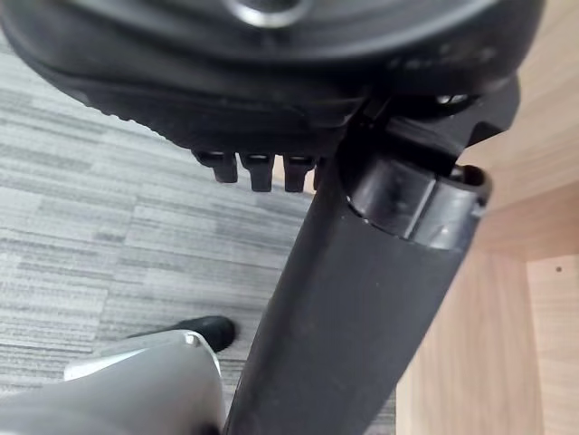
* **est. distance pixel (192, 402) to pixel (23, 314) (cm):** 50.1
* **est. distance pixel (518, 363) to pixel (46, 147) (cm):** 110.5
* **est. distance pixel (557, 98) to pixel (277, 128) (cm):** 34.7
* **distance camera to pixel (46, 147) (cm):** 51.4
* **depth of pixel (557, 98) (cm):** 26.3
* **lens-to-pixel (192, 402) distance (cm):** 14.2
